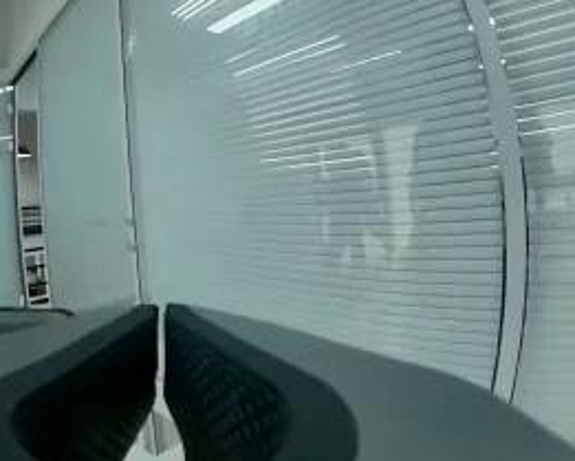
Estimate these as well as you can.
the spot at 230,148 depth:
86.5 cm
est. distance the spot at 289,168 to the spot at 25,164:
259.5 cm
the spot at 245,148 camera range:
84.0 cm
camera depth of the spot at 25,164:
216.9 cm
